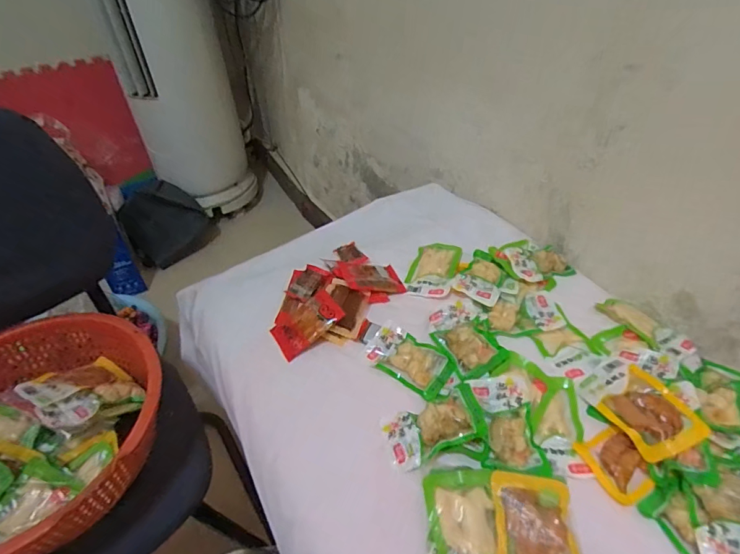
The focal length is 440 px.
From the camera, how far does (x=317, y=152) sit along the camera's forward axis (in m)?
1.54

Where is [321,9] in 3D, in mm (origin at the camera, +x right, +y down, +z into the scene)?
(-135, -744, 1232)

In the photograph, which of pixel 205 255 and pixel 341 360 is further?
pixel 205 255

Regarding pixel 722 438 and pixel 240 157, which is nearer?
pixel 722 438

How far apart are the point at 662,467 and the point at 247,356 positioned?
1.779 ft

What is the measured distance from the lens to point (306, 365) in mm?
637

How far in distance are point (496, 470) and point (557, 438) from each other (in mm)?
107

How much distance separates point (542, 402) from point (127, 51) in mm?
1521

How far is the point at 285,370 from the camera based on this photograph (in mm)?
632

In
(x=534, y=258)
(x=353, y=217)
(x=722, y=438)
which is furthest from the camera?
(x=353, y=217)

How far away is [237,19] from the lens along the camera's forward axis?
1578 millimetres

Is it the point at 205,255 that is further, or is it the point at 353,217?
the point at 205,255

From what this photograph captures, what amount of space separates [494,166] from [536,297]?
0.993ft

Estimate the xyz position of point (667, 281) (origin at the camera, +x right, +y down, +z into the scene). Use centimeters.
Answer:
(45.3, 0.6, 67.4)

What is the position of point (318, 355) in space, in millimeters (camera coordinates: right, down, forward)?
(-74, 114, 647)

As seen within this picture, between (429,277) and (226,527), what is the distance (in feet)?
1.68

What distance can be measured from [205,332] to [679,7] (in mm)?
782

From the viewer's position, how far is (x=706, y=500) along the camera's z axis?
47.0 cm

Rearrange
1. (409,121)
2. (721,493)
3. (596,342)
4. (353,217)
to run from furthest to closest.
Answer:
(409,121) > (353,217) > (596,342) > (721,493)

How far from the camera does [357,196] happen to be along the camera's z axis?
1.42m

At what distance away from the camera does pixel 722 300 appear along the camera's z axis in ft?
2.02

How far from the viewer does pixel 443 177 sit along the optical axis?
3.332 feet

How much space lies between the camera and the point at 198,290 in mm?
779
